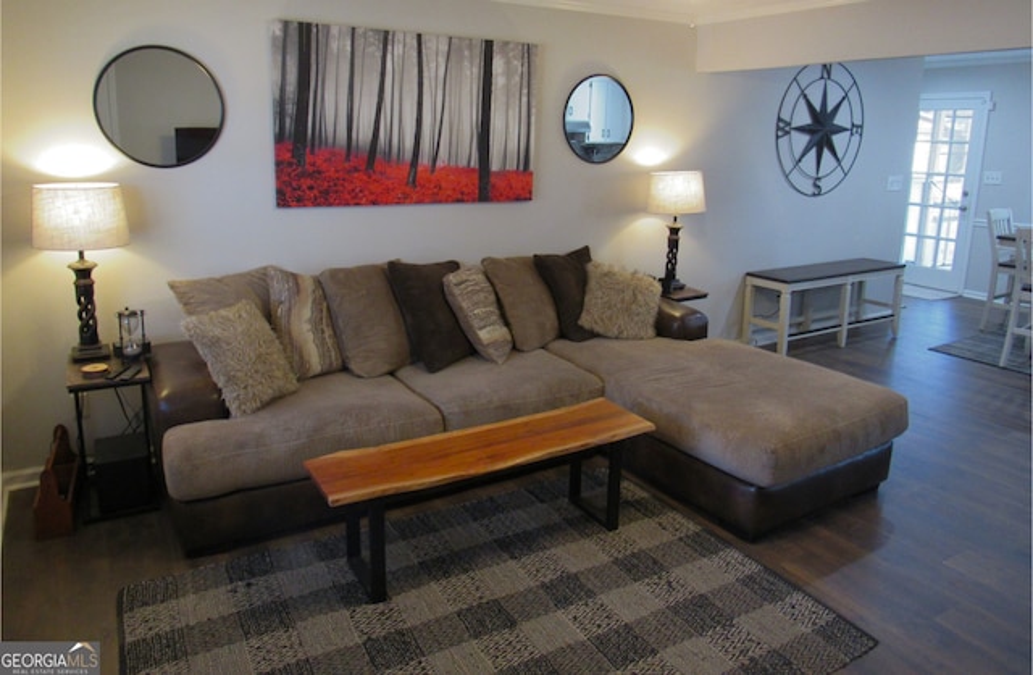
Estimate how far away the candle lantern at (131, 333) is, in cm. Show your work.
Opposite edges: (132, 308), (132, 359)
Physical size ≈ 21.9 cm
Apparent size = 359 - 308 = 51 px
Focal length ≈ 740 px
Depth = focal length · physical size / apparent size = 740 · 21.9 / 51 = 317.8 cm
